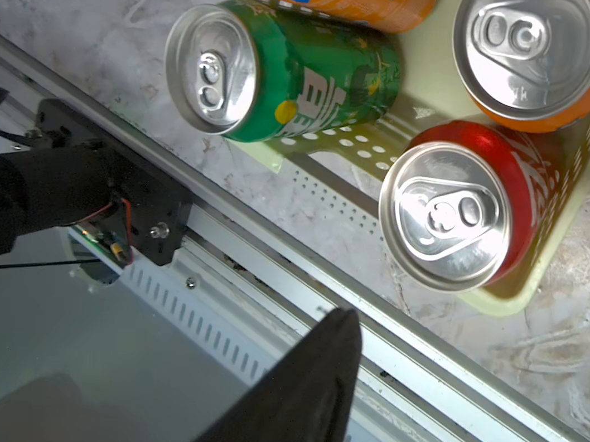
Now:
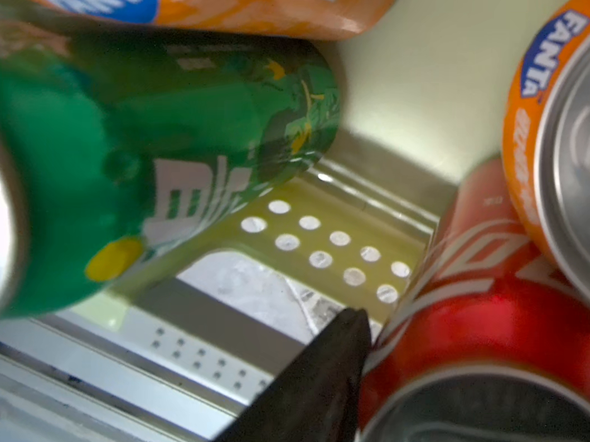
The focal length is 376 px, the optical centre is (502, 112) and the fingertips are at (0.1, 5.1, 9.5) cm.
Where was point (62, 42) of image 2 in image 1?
[274, 11]
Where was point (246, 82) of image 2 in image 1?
[346, 46]
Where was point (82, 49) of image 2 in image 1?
[280, 15]
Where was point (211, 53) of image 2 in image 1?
[331, 28]
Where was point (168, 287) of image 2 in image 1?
[303, 157]
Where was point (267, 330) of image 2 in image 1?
[351, 186]
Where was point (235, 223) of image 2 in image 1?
[336, 139]
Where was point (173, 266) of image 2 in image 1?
[306, 149]
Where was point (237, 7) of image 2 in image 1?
out of view
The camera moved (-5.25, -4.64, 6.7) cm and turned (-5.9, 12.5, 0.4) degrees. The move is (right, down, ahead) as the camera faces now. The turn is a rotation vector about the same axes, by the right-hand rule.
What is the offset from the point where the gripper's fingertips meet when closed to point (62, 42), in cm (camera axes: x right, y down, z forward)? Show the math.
In image 1: (274, 11)
Lens distortion: small, but non-square pixels can throw off triangulation
Depth by eye ≈ 7.7 cm
Right of the camera ≈ -9.1 cm
Down from the camera ≈ -1.3 cm
From the fingertips = (right, down, depth) − fingertips = (-9.1, -1.3, 7.7) − (0.1, 5.1, 9.5) = (-9.2, -6.4, -1.8) cm
Would closing now pinch that exact spot? no
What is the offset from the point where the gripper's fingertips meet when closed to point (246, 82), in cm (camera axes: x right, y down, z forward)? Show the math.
In image 1: (346, 46)
Lens distortion: small
Corrected for the turn = (346, 46) rotated by (5.9, -12.5, -0.4) degrees = (232, -5)
Parallax in y = -5 − 82 = -87 px
Pixels from centre = -5 − 112 = -117 px
Depth = (focal length × move down − pixels from centre × move ahead) ÷ parallax = (376 × (-4.64) − (-117) × 6.7) ÷ (-87) = (-1744.64 − (-783.9)) ÷ (-87) = -960.74 ÷ (-87) = 11.0 cm
Right of the camera = (x − centre x) × depth ÷ focal length = (246 − 502) × 11.0 ÷ 376 = -7.5 cm
Down from the camera = (y − centre y) × depth ÷ focal length = (82 − 112) × 11.0 ÷ 376 = -0.9 cm
From the fingertips = (right, down, depth) − fingertips = (-7.5, -0.9, 11.0) − (0.1, 5.1, 9.5) = (-7.6, -6.0, 1.5) cm
Would closing now pinch that exact spot? no
